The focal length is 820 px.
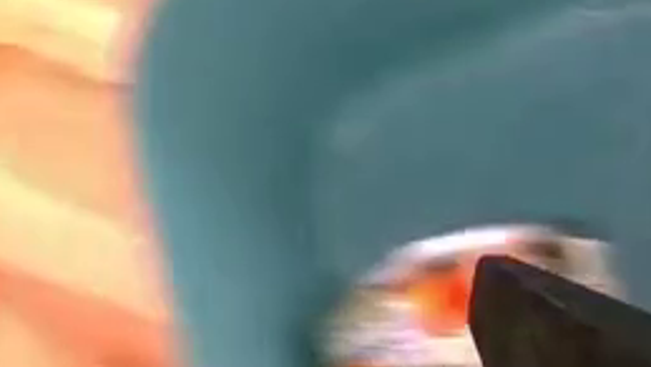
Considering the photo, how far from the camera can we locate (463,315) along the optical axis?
0.930 feet

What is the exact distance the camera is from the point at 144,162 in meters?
0.218

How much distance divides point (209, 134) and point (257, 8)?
0.041 m

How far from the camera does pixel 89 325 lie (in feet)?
1.103

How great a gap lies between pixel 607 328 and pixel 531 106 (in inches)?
8.56

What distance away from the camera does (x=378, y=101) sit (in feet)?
1.035

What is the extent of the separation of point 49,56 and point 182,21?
168mm

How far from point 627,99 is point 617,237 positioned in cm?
4.5

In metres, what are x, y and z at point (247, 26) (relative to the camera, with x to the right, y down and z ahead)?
(-0.024, -0.048, 0.250)

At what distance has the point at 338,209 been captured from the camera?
31.4 centimetres

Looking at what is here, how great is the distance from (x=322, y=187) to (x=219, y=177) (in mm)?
65

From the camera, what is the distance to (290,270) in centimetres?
28.9

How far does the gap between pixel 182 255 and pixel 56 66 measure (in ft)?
0.607

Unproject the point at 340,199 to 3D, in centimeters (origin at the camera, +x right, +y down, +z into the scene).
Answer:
(0.4, 0.6, 31.4)

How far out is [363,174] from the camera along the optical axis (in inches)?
12.38

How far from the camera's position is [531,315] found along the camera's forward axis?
0.332 feet

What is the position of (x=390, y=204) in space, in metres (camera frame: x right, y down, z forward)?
(0.022, 0.008, 0.309)

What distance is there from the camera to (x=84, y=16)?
1.211 ft
